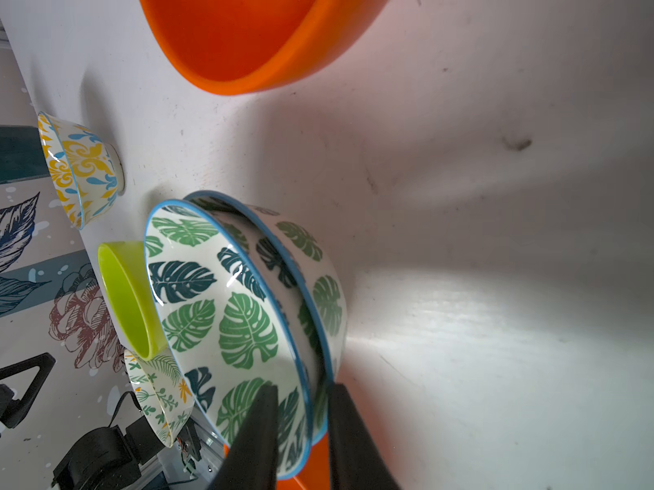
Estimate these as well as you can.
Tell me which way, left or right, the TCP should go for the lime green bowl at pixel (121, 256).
Left for the lime green bowl at pixel (121, 256).
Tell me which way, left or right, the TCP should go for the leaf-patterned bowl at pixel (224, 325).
Left for the leaf-patterned bowl at pixel (224, 325).
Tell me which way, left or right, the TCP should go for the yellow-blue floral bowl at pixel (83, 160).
Left for the yellow-blue floral bowl at pixel (83, 160).
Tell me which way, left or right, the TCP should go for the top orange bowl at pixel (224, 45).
Left for the top orange bowl at pixel (224, 45).
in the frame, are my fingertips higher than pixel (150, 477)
Yes.
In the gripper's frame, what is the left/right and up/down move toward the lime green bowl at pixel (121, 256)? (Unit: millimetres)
The sideways and vertical offset from the gripper's axis to the lime green bowl at pixel (121, 256) is 151 mm to the left and 25 mm down.
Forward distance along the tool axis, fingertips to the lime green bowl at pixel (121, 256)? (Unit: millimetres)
I'd say 137 mm.
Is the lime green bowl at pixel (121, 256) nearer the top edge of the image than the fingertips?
Yes.
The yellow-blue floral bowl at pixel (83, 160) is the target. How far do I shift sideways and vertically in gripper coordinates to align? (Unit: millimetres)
It's 222 mm to the left and 33 mm up in the gripper's frame.
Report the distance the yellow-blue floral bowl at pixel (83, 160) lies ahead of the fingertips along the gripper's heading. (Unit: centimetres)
About 21.8 cm, forward only.
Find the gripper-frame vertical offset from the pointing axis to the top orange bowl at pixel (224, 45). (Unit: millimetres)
The gripper's vertical error to the top orange bowl at pixel (224, 45), expressed in its own frame, is 104 mm up.
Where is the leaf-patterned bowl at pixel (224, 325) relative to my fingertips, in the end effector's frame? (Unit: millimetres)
The hand-frame displacement from the fingertips to the leaf-patterned bowl at pixel (224, 325) is 48 mm to the left, 32 mm down and 69 mm forward.
